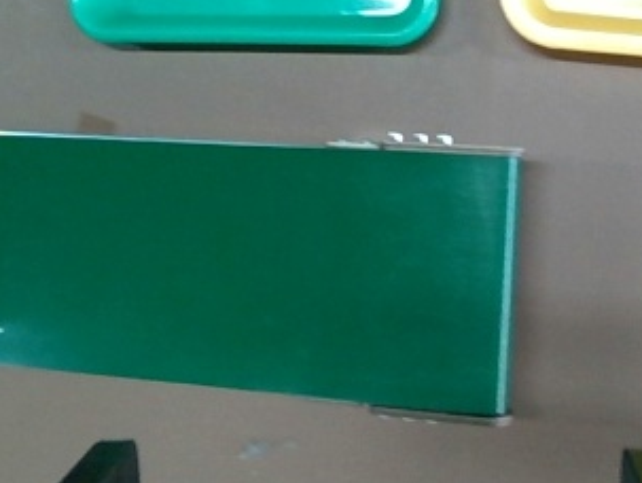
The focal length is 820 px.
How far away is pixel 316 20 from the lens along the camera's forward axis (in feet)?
1.75

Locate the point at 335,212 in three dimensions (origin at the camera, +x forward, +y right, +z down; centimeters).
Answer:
(48.5, 1.0, -1.7)

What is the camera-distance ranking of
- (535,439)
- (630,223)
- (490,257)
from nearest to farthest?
(490,257) → (630,223) → (535,439)

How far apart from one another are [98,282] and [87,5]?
190 millimetres

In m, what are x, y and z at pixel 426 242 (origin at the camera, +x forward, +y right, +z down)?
(0.472, 0.061, 0.000)

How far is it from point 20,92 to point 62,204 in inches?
5.12

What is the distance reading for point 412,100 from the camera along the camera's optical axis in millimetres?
532

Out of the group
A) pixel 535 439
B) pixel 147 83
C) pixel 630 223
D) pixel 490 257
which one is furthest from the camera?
pixel 147 83

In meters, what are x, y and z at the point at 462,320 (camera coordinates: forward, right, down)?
(0.473, 0.082, 0.046)

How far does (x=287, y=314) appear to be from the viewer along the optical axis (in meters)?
0.50

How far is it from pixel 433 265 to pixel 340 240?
0.187 feet

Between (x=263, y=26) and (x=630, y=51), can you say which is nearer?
(x=630, y=51)

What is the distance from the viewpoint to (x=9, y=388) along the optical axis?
2.146ft

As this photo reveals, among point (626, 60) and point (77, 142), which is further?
point (77, 142)

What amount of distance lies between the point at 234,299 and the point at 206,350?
1.44 inches

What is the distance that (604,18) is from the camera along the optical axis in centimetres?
48.3

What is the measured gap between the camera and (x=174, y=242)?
0.52 metres

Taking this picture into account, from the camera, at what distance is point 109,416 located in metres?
0.63

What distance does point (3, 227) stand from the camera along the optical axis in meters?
0.55

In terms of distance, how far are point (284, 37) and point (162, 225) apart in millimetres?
142

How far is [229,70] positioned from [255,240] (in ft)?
0.44

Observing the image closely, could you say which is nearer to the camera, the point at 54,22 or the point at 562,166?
the point at 562,166

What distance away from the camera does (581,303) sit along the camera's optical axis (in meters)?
0.52
